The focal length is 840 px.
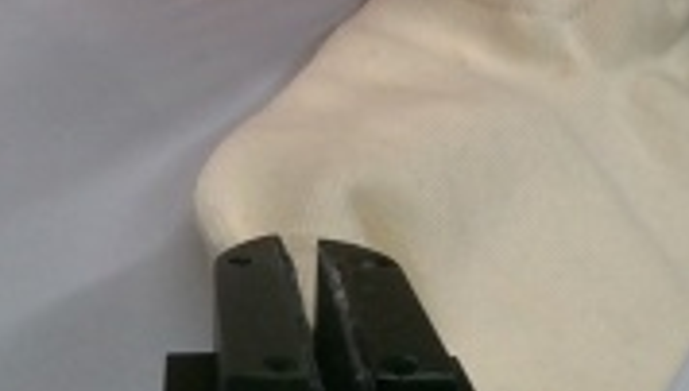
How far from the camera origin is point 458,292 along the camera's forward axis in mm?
127

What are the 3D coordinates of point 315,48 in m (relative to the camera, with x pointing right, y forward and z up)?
(-0.006, 0.160, 0.027)

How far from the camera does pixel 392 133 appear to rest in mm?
137

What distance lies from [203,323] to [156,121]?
0.037 m

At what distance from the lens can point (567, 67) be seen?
0.556 ft

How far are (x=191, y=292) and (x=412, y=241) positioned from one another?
0.033 metres

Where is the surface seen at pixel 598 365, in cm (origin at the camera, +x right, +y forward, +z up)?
(3.8, 13.1, -2.6)

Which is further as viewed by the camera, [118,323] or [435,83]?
[435,83]

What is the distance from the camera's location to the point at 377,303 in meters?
0.083

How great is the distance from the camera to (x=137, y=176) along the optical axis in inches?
5.13

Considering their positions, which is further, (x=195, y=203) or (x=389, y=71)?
(x=389, y=71)

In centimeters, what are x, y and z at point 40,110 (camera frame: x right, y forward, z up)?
(-4.8, 13.1, 1.4)

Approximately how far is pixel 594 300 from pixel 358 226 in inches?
1.64

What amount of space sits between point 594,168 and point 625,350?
0.035 metres

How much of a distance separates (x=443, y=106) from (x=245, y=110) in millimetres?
33

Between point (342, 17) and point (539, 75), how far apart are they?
0.038 m

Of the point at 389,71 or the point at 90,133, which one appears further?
the point at 389,71

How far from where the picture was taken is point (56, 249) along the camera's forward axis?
11.8 cm

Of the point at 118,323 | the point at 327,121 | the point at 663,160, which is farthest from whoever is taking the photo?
the point at 663,160

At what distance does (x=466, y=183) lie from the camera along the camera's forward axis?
0.451ft

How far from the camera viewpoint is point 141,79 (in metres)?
0.142

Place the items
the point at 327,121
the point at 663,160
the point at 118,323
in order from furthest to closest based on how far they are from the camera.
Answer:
the point at 663,160 → the point at 327,121 → the point at 118,323

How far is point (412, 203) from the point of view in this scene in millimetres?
129
